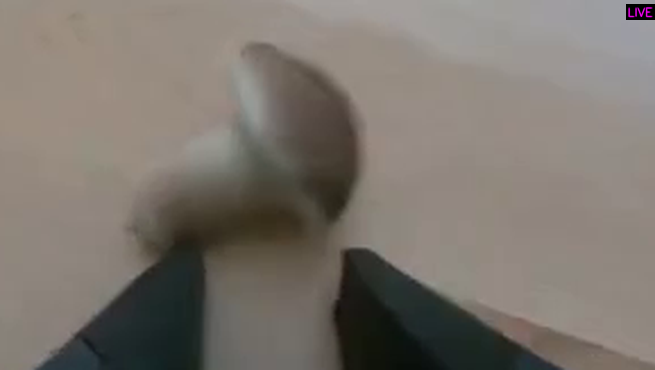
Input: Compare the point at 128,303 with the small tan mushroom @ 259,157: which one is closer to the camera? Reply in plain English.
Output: It's the point at 128,303.
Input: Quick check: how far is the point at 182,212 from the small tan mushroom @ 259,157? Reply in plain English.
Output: I get 15 millimeters.
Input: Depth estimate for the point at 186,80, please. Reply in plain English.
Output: The depth is 121 millimeters.
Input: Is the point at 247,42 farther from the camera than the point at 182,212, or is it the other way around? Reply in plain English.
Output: It's the point at 247,42.
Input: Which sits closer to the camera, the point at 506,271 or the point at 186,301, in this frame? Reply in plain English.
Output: The point at 186,301 sits closer.
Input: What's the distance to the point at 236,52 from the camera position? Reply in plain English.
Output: Roughly 126 millimeters.
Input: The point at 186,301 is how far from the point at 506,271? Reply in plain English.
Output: Estimated: 48 millimeters.
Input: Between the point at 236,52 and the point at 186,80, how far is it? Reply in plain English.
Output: The distance is about 11 millimeters.
